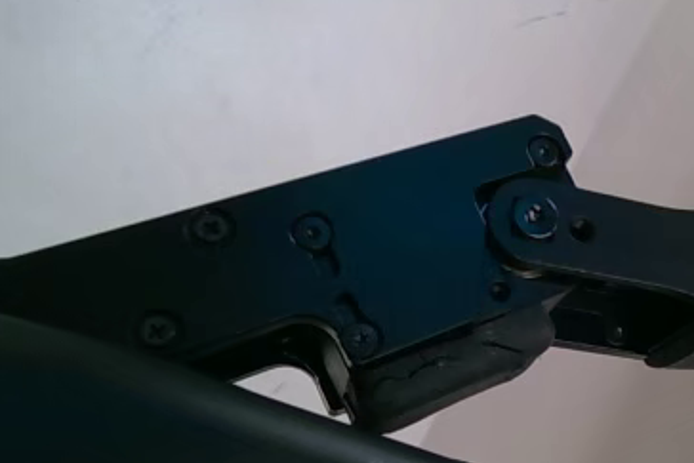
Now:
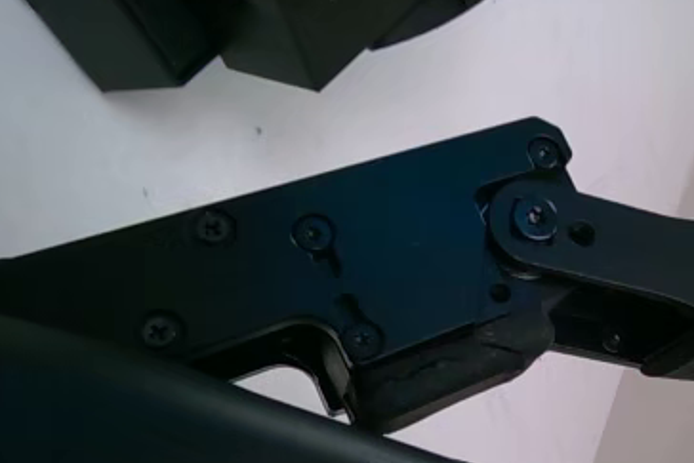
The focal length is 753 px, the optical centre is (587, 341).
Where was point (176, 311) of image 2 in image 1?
on the gripper
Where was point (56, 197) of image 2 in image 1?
out of view
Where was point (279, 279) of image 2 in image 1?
on the gripper
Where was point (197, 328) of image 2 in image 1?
on the gripper
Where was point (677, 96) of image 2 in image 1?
out of view
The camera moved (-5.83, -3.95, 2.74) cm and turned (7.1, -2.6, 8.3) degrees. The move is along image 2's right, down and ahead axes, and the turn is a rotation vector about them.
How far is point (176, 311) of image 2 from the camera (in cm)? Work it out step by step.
Same point in image 1: it moves with the camera, so can't triangulate
Depth by eye ≈ 7.0 cm
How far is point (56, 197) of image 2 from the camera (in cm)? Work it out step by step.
Same point in image 1: out of view, so can't triangulate
Depth by eye ≈ 24.7 cm
